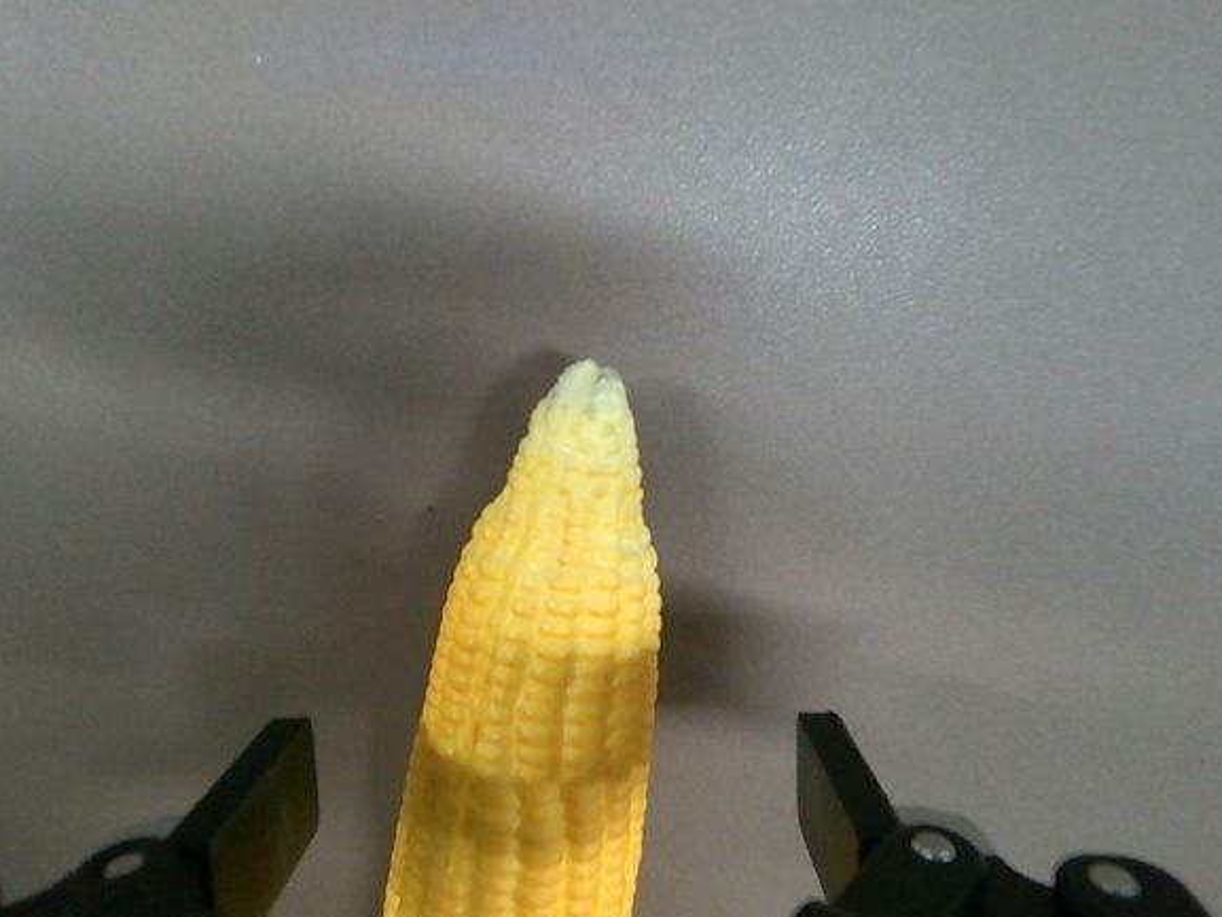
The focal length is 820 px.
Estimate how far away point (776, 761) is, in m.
0.18
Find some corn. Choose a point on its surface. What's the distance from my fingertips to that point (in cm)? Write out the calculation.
Where the fingertips would meet: at (559, 725), depth ≈ 16.4 cm
Corn: at (519, 826), depth ≈ 13.5 cm
Ahead = object depth - fingertip depth = 13.5 - 16.4 = -2.9 cm
Right of the fingertips ≈ -0.5 cm
Down from the fingertips ≈ 0.7 cm
Distance = √(ahead² + right² + down²) = √((-2.9)² + (-0.5)² + 0.7²) = 3.0 cm
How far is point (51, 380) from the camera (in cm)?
15.9
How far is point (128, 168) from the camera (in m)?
0.15
